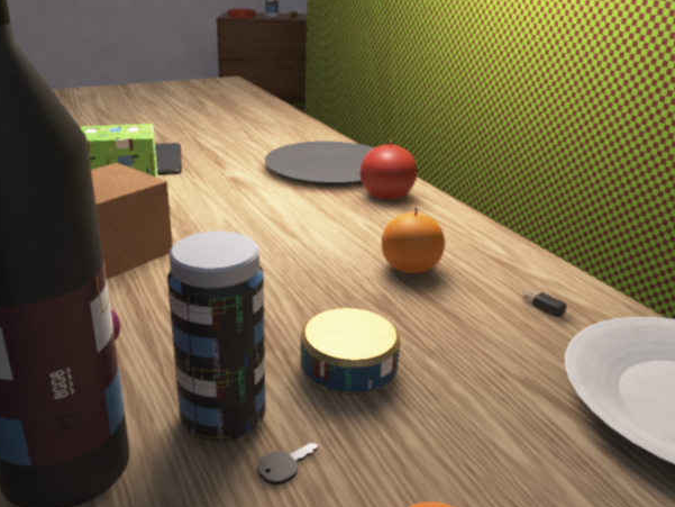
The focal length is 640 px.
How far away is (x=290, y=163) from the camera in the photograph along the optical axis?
1037 millimetres

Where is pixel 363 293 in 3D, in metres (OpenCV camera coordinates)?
(0.027, 0.042, 0.679)

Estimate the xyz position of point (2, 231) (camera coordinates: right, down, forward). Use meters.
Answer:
(-0.172, -0.012, 0.322)

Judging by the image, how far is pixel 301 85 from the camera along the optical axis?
2551 millimetres

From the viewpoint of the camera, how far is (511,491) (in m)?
0.45

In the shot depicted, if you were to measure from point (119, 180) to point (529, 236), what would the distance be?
0.69 meters

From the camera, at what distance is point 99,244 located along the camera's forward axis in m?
0.38

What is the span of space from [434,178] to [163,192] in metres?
0.73

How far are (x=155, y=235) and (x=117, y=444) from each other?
33.3 cm

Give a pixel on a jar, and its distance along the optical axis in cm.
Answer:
(218, 334), 42.5 cm

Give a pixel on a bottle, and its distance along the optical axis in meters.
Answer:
[21,261], 0.332 meters

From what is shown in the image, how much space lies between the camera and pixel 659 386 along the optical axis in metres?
0.55

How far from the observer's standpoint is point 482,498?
0.44 meters

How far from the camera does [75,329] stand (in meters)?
0.37

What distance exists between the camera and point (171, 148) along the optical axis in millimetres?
1077

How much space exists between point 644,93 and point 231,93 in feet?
3.02
